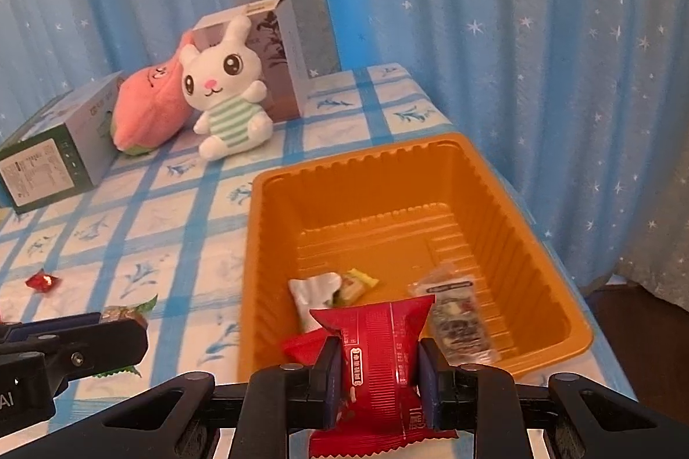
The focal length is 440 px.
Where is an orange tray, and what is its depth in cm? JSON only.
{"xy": [395, 211], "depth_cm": 44.8}
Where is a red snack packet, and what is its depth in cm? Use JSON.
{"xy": [379, 418], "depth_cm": 12.5}
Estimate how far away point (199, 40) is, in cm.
56.1
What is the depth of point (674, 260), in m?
1.064
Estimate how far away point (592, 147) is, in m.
0.890
